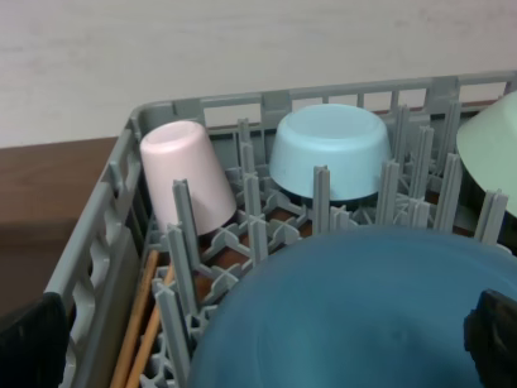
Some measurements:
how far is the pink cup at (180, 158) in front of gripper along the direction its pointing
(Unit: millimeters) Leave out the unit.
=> 235
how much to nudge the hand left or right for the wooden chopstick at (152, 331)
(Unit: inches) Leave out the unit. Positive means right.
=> -2.9
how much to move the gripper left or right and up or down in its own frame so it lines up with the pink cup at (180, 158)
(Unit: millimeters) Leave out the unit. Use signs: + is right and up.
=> -67, -52
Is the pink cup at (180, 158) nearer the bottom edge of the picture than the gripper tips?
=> Nope.
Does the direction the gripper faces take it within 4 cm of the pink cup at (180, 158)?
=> Nope.
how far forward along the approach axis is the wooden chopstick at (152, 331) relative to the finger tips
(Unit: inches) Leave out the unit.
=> 5.2
